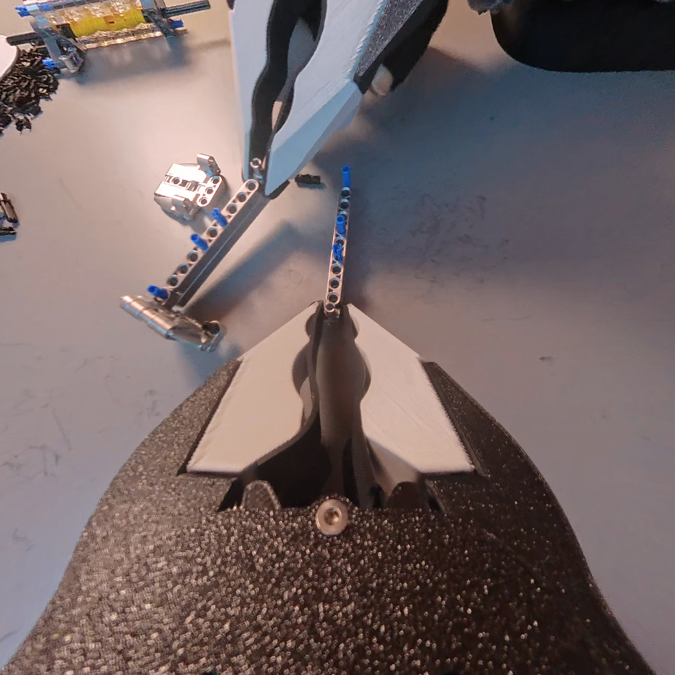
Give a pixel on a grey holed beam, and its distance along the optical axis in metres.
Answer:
[336,276], 0.147 metres

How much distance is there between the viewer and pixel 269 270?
6.50 inches

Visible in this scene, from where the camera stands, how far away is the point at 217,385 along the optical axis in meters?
0.086

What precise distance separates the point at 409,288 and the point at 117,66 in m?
0.285

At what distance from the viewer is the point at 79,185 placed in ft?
0.620

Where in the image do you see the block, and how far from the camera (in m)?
[171, 323], 0.123 m

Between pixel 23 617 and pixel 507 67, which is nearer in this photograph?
pixel 23 617

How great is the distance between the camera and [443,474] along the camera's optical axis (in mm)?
64

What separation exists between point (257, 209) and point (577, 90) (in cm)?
22.6

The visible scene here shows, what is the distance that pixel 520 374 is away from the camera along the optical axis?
0.141m

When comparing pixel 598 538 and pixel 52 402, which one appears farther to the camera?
pixel 52 402

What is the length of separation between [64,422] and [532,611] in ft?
0.656

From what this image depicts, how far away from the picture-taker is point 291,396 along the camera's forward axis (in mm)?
83

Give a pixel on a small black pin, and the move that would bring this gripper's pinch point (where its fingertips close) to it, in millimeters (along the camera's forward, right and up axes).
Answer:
[308, 179], offset (23, -18, 84)

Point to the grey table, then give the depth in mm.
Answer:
[511, 292], 153 mm

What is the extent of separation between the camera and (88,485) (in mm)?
138

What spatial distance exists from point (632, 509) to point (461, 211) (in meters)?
0.165

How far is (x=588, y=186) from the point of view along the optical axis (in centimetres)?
16.8

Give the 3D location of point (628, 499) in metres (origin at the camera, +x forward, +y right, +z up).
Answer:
(0.123, 0.127, -0.070)

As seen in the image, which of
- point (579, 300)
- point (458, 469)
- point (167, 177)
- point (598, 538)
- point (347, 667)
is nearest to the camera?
point (347, 667)

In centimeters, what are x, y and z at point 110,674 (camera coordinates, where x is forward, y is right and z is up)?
(3.6, -2.9, -4.3)
